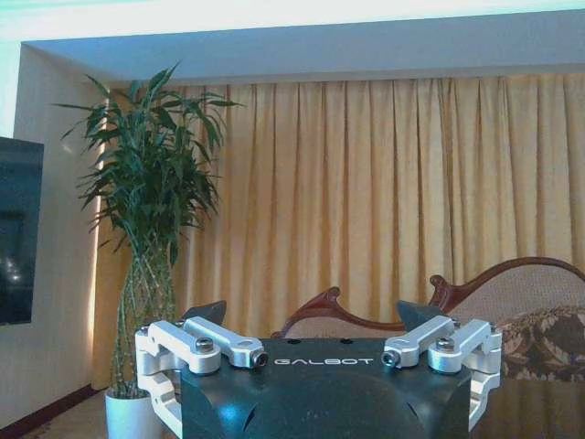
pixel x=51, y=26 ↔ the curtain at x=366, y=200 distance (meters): 2.19
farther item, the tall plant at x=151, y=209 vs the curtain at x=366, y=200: curtain
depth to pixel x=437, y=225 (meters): 2.43
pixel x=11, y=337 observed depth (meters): 2.04
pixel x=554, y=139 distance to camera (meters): 2.47
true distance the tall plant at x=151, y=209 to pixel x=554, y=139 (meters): 2.67
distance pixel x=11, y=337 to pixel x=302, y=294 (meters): 1.76
